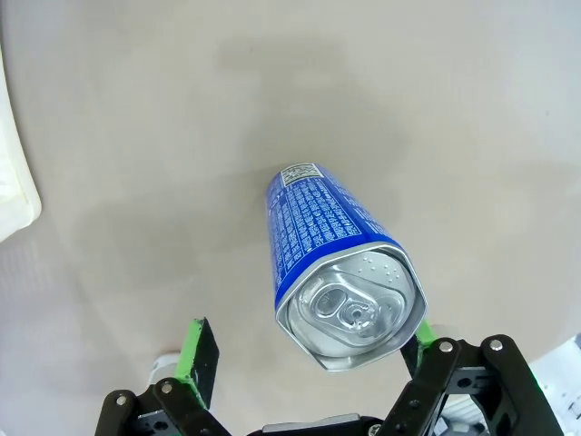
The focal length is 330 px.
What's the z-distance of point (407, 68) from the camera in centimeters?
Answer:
Approx. 19.9 centimeters.
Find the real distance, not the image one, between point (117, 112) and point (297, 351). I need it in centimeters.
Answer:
Approx. 23.9 centimeters.
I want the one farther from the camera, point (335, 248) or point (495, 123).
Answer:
Point (495, 123).
